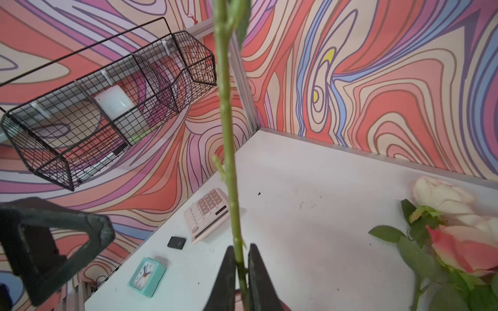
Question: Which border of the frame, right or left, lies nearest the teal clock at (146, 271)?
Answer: left

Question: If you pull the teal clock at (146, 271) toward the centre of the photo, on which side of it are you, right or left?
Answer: right

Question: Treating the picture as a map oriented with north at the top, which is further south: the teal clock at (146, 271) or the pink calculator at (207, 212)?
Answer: the teal clock

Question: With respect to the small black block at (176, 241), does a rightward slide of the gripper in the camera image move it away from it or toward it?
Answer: away from it

